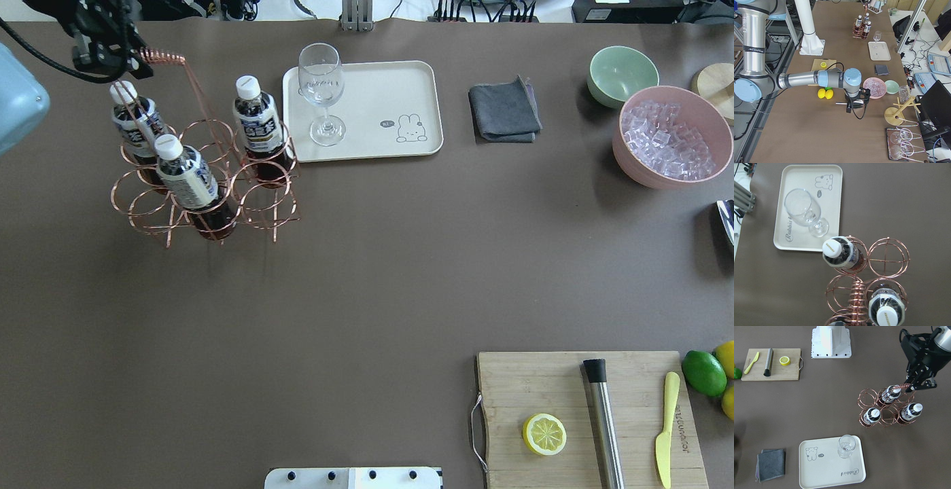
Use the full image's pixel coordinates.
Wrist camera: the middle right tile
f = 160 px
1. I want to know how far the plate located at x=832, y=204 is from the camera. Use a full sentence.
From the lens, the plate located at x=832, y=204 is about 51.4 centimeters away.
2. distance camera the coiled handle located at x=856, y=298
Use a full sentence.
Measured from the camera, the coiled handle located at x=856, y=298 is 33.7 centimeters away.
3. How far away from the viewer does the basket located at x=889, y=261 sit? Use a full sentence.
The basket located at x=889, y=261 has a depth from the camera of 47.7 centimeters.
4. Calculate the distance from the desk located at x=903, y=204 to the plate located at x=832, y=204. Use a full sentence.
The actual distance between the desk located at x=903, y=204 and the plate located at x=832, y=204 is close to 22.4 centimeters.
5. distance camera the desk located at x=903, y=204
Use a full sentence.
The desk located at x=903, y=204 has a depth from the camera of 49.3 centimeters.
